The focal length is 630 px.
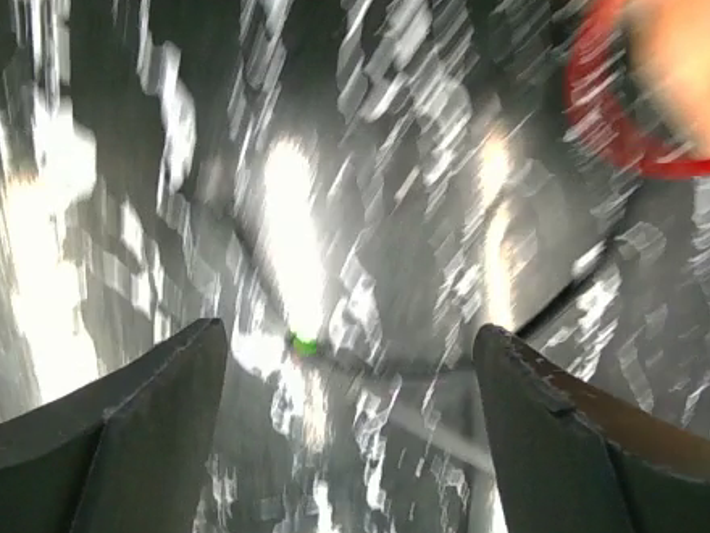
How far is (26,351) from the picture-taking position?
310 mm

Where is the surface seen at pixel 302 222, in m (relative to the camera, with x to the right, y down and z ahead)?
(-0.028, -0.024, 0.343)

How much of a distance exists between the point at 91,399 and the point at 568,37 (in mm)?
361

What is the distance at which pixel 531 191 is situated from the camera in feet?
1.27

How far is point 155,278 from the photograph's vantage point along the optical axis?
0.32 m

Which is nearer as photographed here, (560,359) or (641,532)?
(641,532)

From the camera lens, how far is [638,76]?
39.0 centimetres

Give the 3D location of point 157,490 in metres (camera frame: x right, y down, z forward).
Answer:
(-0.033, 0.038, 0.107)

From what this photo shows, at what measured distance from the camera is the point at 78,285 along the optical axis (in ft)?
1.02

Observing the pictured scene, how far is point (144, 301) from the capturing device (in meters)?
0.32

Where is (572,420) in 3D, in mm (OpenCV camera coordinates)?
(30, 21, 87)

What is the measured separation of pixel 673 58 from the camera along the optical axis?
1.269 ft

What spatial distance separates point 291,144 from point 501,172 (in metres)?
0.13

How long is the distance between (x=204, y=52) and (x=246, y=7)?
0.03 meters

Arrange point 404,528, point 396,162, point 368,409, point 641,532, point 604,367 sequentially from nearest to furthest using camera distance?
1. point 641,532
2. point 396,162
3. point 368,409
4. point 404,528
5. point 604,367

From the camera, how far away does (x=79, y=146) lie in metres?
0.30

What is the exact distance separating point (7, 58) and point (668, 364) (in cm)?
45.2

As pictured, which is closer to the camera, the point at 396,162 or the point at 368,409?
the point at 396,162

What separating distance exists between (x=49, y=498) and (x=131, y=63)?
0.27 m

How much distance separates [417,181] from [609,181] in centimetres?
13.6

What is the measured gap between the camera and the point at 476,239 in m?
0.38

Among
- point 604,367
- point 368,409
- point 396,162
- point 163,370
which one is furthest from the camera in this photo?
point 604,367

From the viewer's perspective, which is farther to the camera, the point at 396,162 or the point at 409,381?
the point at 409,381
